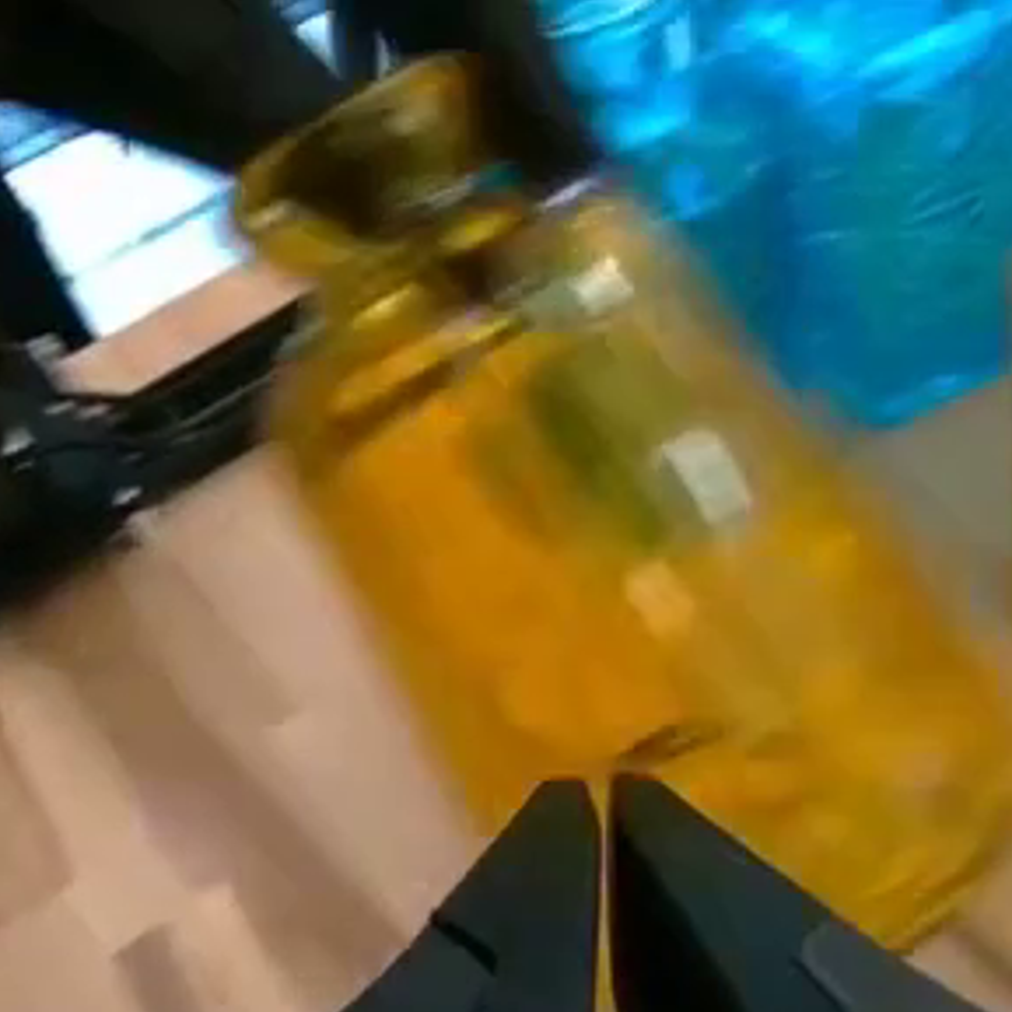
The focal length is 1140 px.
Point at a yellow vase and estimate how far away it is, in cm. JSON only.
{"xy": [642, 593], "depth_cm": 12.2}
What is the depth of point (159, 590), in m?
0.525
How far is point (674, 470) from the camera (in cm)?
12.3
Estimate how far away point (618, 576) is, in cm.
12.3
